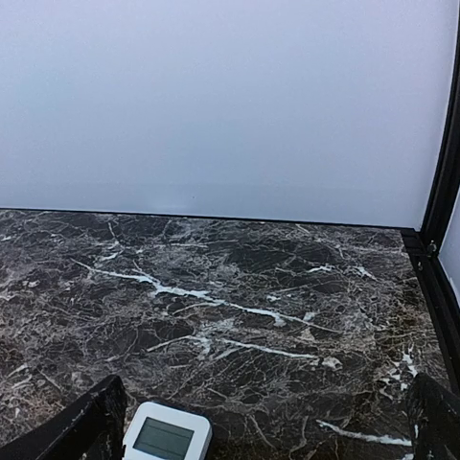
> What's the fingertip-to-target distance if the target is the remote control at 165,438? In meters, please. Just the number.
0.143
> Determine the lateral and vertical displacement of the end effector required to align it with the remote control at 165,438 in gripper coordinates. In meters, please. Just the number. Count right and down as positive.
-0.068, 0.118
